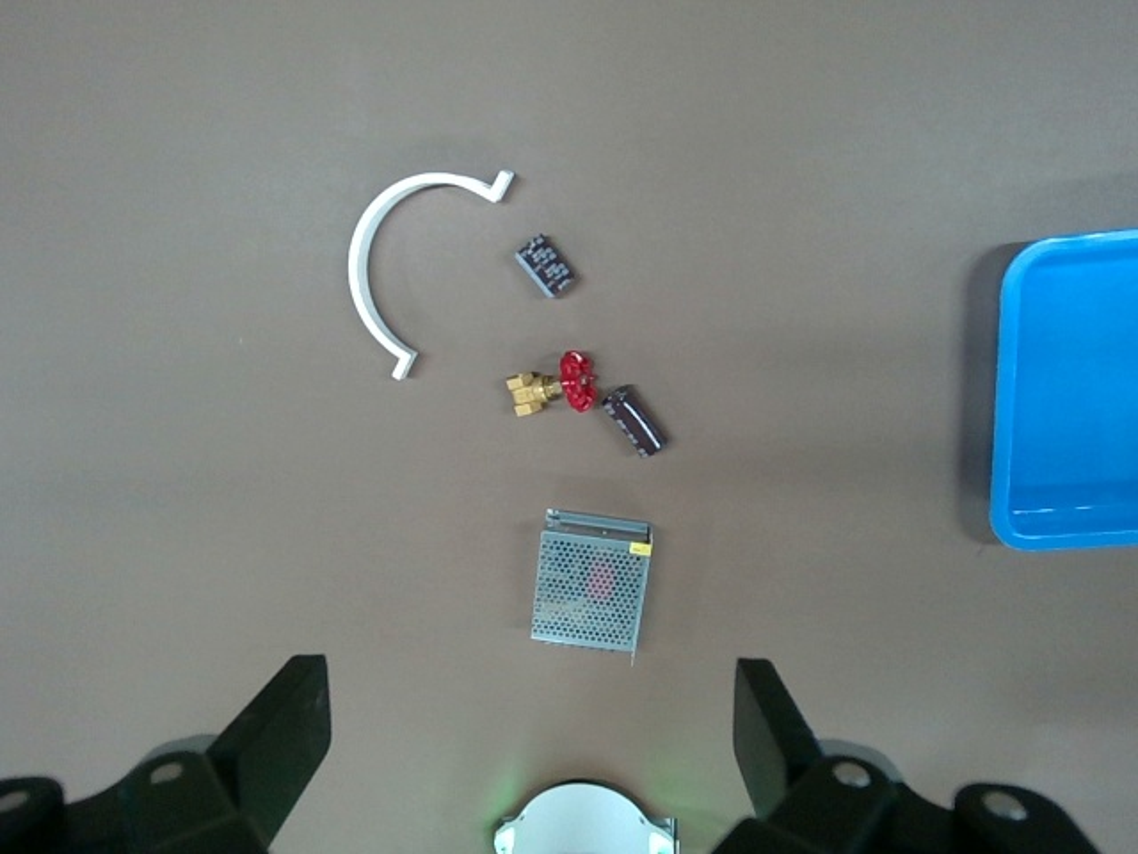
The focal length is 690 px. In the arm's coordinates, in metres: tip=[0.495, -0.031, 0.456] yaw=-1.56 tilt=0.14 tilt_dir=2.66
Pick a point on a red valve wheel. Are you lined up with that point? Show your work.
Red valve wheel: pixel (578, 378)
Spot straight below the gripper: (598, 394)
Gap right in the picture: about -0.014 m
Gap up in the picture: about 0.021 m
Picture right, in the arm's axes = (cos(yaw), sin(yaw)) = (cos(-1.56), sin(-1.56)) = (0.011, -1.000)
Picture up, in the arm's axes = (-sin(yaw), cos(yaw)) = (1.000, 0.011)
Move = gap right * picture right + gap up * picture up = -0.014 * (0.011, -1.000) + 0.021 * (1.000, 0.011) = (0.021, 0.014) m
Target = tip + move = (0.495, -0.031) + (0.021, 0.014) = (0.516, -0.017) m
Distance to move = sqrt(0.021^2 + 0.014^2) = 0.025 m
Lined up (within 0.02 m)? 0.025 >= 0.02, so no
